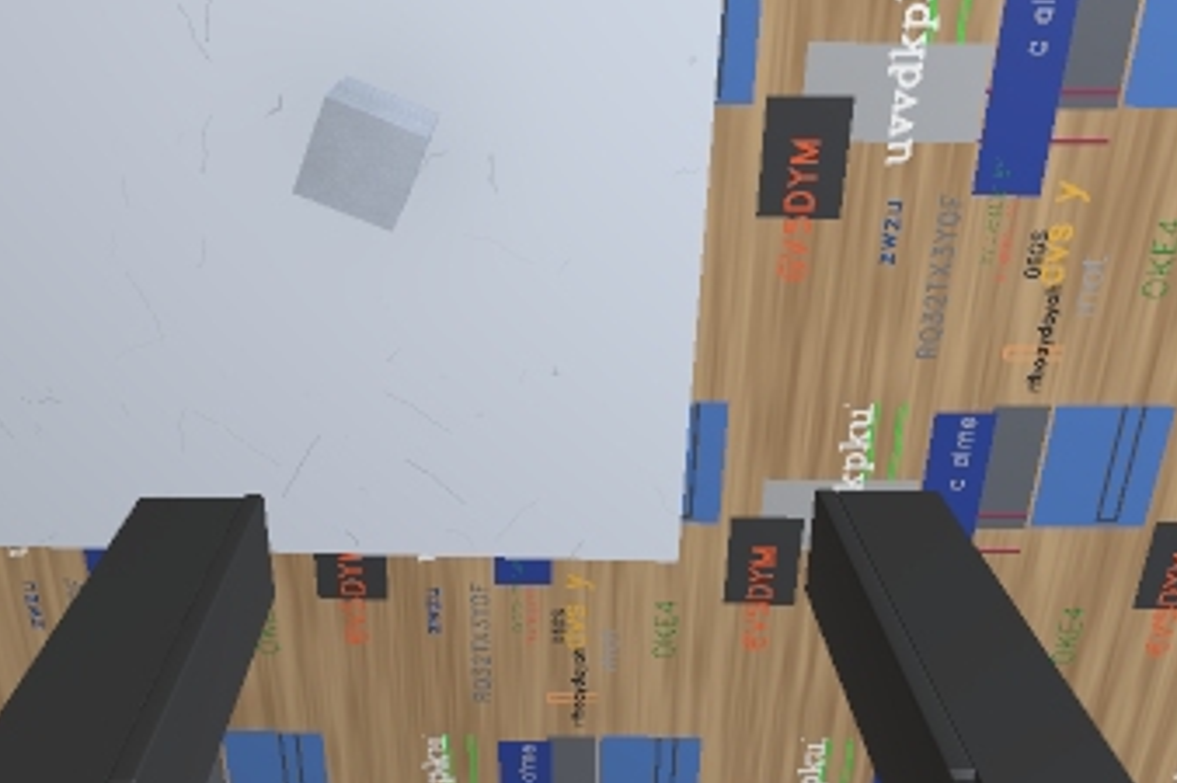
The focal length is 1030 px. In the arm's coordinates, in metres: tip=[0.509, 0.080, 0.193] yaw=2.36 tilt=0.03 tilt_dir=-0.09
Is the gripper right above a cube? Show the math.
Cube: at (363, 151)
Spot straight below the gripper: (554, 125)
Offset right in the picture ≈ -0.053 m
Offset up in the picture ≈ -0.001 m
Picture right, in the arm's axes = (cos(yaw), sin(yaw)) = (cos(2.36), sin(2.36)) = (-0.710, 0.704)
Picture up, in the arm's axes = (-sin(yaw), cos(yaw)) = (-0.704, -0.710)
Move = offset right * picture right + offset up * picture up = -0.053 * (-0.710, 0.704) + (-0.001) * (-0.704, -0.710) = (0.038, -0.037) m
New position = tip + move = (0.509, 0.080) + (0.038, -0.037) = (0.547, 0.043) m
Distance to move = sqrt(0.038^2 + (-0.037)^2) = 0.053 m
Lined up (within 0.02 m)? 0.053 >= 0.02, so no
